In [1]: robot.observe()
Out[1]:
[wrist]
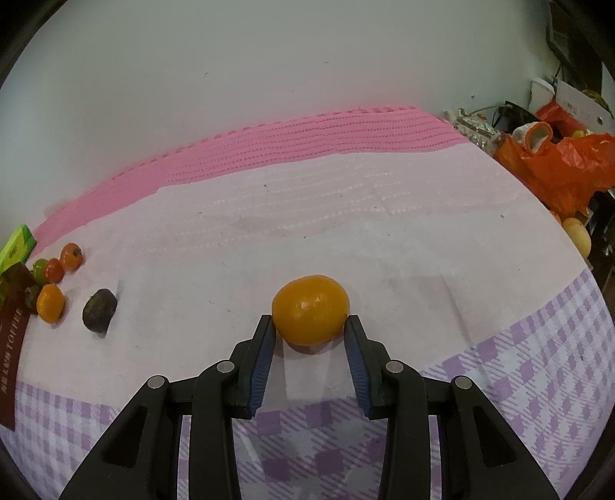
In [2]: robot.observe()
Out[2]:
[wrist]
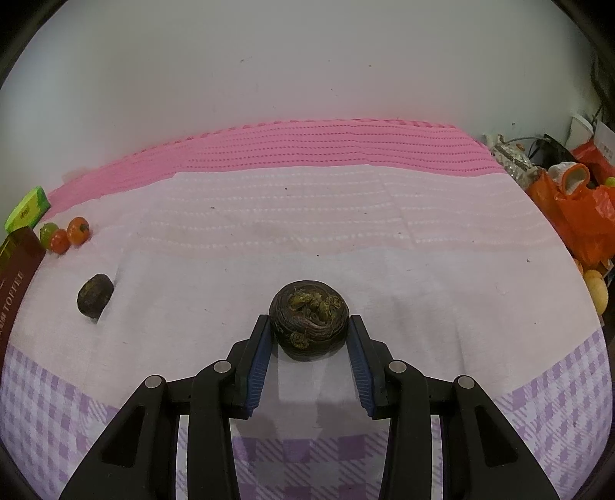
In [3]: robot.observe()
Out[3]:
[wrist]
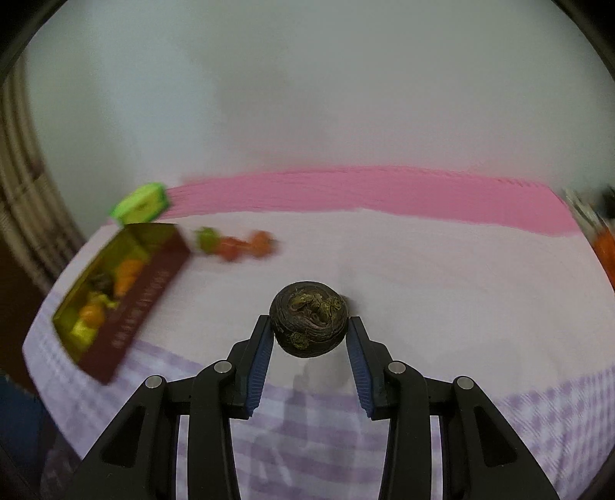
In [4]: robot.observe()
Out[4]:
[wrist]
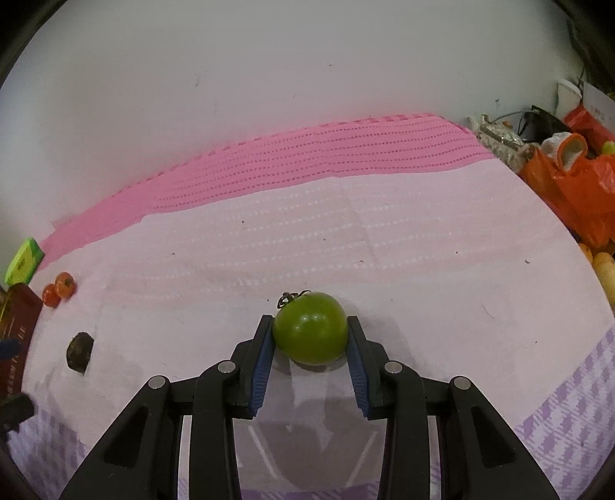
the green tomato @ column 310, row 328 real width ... 0.034 m
